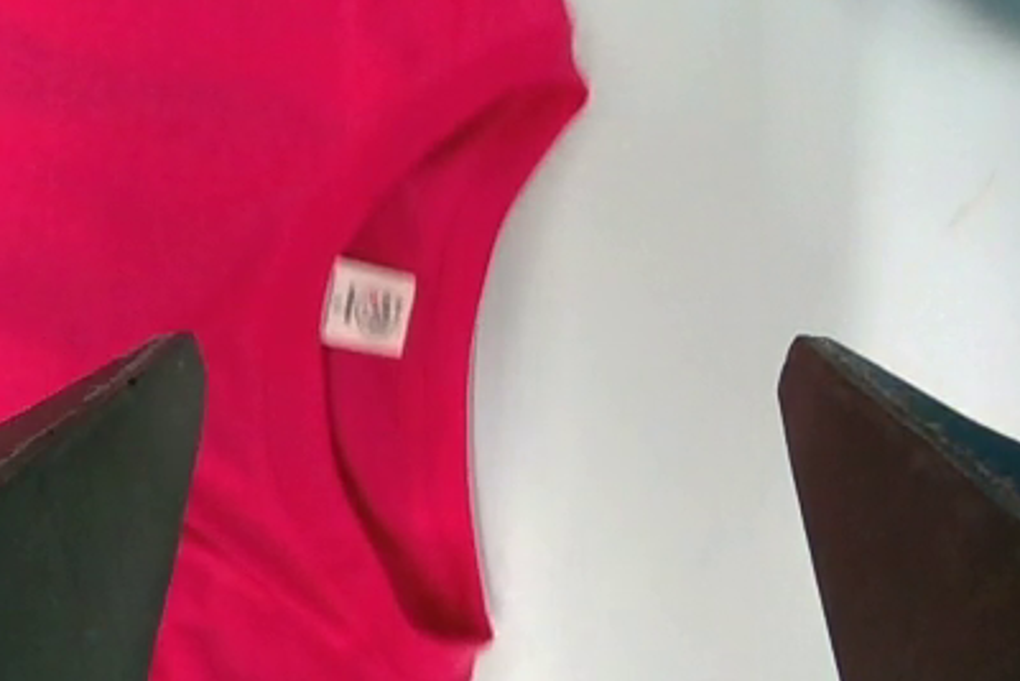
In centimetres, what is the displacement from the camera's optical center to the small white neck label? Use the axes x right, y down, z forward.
(-4.6, -0.3, 33.9)

